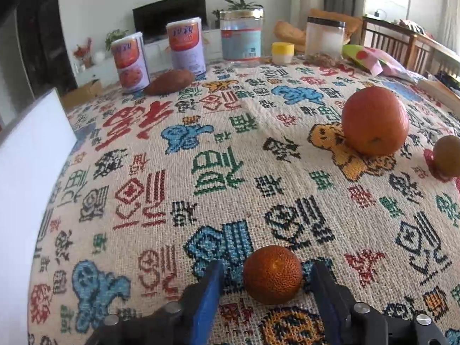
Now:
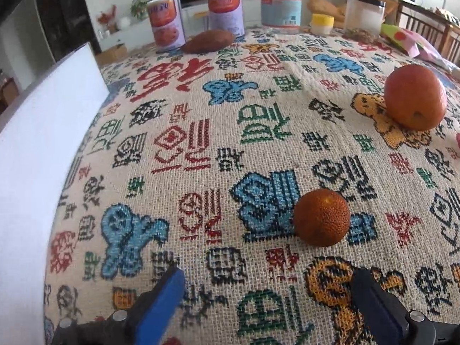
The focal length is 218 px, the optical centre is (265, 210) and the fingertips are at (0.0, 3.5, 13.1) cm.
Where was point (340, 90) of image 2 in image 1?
[297, 124]
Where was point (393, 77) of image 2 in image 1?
[349, 104]
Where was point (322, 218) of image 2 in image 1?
[270, 284]
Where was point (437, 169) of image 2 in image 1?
[403, 194]
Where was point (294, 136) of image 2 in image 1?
[247, 183]
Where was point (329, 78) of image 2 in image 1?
[286, 112]
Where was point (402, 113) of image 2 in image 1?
[361, 141]
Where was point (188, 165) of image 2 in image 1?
[145, 221]
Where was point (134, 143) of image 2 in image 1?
[97, 197]
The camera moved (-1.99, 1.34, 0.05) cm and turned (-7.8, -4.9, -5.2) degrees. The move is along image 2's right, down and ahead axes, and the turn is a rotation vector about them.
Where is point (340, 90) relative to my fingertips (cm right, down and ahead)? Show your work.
Match in image 1: (297, 124)
Lens distortion: too large to triangulate
Depth ≈ 20.4 cm
Right of the camera ≈ 8.3 cm
Down from the camera ≈ -13.2 cm
Offset = (right, down, depth) - fingertips = (8.3, -13.2, 20.4) - (0.0, 3.5, 13.1) = (8.3, -16.7, 7.3) cm
Between the fingers? no
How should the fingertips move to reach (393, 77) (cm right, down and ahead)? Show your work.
Match in image 1: (349, 104)
Lens distortion: too large to triangulate
Depth ≈ 14.7 cm
Right of the camera ≈ 11.8 cm
Down from the camera ≈ -12.2 cm
Offset = (right, down, depth) - fingertips = (11.8, -12.2, 14.7) - (0.0, 3.5, 13.1) = (11.8, -15.7, 1.6) cm
Between the fingers? no
